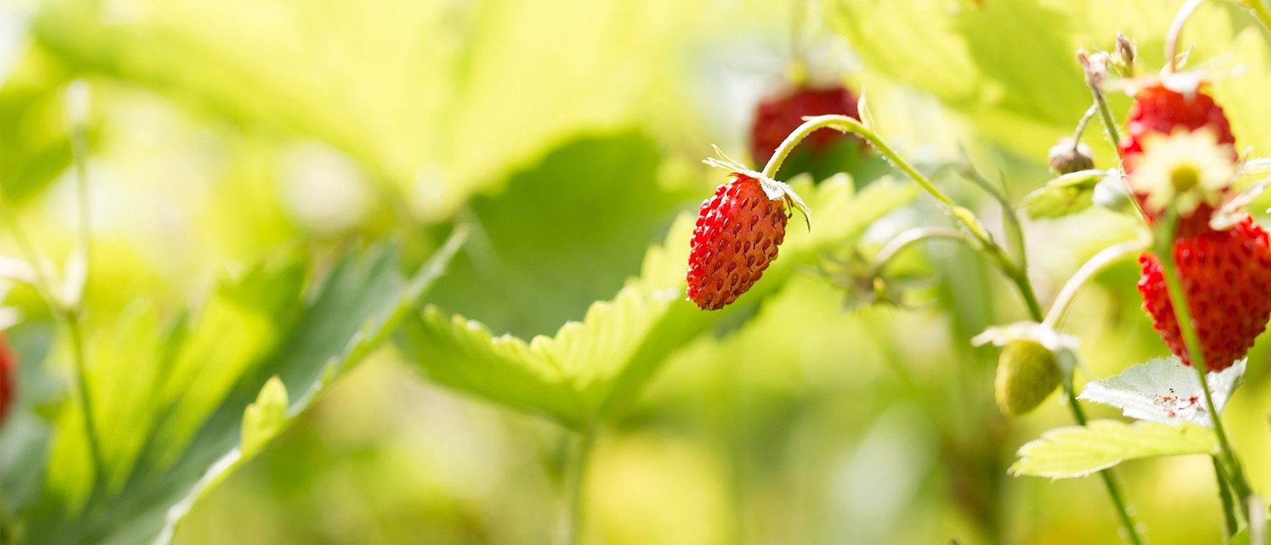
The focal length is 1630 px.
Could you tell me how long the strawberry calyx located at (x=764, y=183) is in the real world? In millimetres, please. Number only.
13
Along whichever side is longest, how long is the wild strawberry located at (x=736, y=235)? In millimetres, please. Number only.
16
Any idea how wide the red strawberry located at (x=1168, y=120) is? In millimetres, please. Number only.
11
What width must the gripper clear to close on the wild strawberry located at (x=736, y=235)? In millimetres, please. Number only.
10
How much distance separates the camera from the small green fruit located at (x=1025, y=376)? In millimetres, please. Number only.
178
